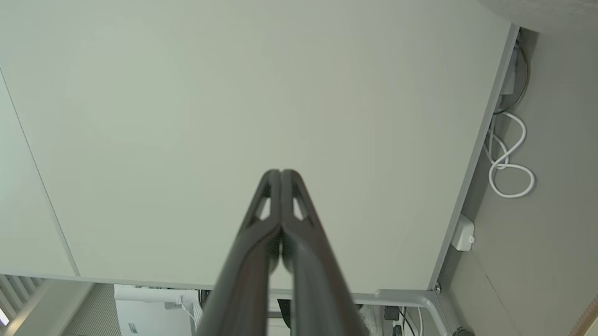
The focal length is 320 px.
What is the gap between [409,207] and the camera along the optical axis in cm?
88.4

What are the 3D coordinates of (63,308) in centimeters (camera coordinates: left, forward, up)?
(195.1, 246.6, -116.8)

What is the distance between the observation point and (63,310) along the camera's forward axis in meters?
2.468

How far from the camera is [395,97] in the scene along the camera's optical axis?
2.397 feet

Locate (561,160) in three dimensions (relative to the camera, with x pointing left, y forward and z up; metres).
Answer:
(-0.517, 0.627, 0.015)

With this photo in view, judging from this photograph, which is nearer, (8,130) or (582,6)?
(582,6)

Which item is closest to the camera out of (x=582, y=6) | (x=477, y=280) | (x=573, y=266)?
(x=582, y=6)

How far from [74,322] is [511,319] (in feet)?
10.185

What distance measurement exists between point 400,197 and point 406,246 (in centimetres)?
18.3

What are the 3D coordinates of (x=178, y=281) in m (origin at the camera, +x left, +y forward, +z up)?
(0.397, 1.021, -0.375)

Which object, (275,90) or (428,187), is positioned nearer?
(275,90)

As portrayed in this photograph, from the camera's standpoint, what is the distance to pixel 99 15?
0.629 metres

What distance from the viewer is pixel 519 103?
74.4 cm

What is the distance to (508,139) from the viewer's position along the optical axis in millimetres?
784

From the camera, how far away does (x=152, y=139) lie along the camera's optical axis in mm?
774

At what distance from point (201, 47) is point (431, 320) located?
1190 millimetres

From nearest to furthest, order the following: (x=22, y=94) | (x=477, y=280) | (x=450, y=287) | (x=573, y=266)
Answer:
(x=573, y=266), (x=22, y=94), (x=477, y=280), (x=450, y=287)

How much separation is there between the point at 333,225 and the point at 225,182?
33.2cm

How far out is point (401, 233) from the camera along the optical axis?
929 mm

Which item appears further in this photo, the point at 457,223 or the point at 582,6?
the point at 457,223

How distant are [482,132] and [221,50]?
2.107 feet

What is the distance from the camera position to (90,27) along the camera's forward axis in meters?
0.639

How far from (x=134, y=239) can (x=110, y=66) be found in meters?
0.524
